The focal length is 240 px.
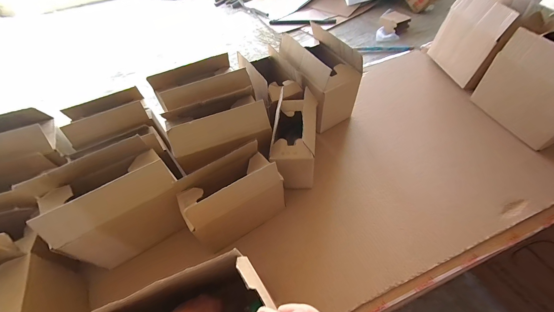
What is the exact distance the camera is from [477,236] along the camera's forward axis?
574 millimetres

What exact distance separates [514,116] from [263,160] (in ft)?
2.446

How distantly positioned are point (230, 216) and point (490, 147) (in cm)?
82.4

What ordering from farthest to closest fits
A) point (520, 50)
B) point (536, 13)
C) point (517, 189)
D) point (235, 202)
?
point (517, 189)
point (536, 13)
point (520, 50)
point (235, 202)

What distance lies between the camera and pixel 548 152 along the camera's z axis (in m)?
0.636

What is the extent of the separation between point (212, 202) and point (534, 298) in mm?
1313

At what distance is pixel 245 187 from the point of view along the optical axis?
1.525ft

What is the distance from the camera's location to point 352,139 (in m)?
0.719

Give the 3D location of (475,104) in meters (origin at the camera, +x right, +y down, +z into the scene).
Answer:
(0.627, -0.163, 0.760)

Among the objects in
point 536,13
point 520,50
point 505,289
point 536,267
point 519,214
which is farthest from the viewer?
point 505,289

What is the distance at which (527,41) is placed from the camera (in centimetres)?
58.6

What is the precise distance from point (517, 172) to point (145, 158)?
1028mm

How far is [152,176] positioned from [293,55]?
488 millimetres

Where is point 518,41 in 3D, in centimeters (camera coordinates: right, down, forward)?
(61.1, -29.0, 60.9)

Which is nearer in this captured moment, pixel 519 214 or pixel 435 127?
pixel 519 214

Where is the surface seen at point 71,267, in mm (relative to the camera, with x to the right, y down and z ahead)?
(-410, 222, 481)

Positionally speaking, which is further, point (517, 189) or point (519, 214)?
point (517, 189)

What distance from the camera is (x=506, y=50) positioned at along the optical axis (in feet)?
2.083

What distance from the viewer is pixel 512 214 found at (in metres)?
0.542

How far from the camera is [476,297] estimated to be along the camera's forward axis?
107.5 centimetres

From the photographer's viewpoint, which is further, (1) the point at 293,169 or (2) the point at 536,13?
(2) the point at 536,13

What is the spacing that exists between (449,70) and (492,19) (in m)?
0.195

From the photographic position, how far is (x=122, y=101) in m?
0.657
